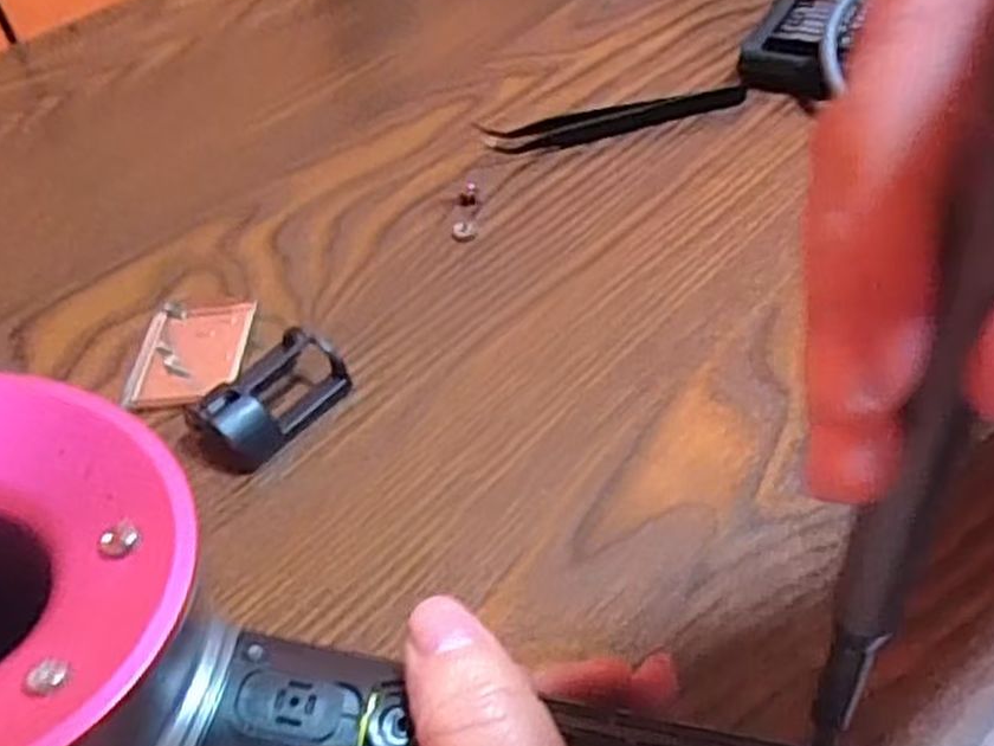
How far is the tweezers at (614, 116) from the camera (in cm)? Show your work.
Edges: (487, 146), (745, 99)
True size across the view ≈ 11.1 cm
Size in the image = √((745 - 487)² + (146 - 99)²) = 262 px
Focal length ≈ 930 px
Distance from the camera = focal length · true size / size in the image = 930 · 11.1 / 262 = 39.4 cm
